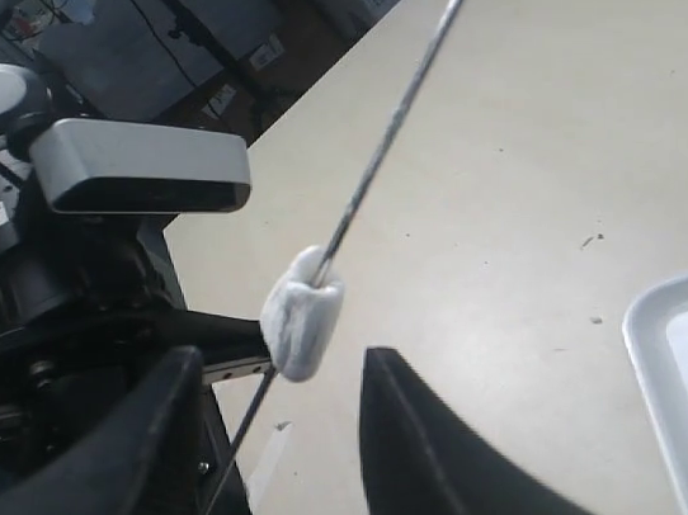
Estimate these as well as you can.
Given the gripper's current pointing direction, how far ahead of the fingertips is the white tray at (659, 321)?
Roughly 7.9 in.
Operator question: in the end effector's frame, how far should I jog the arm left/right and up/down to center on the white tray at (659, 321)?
It's 8.1 in right and 3.8 in down.
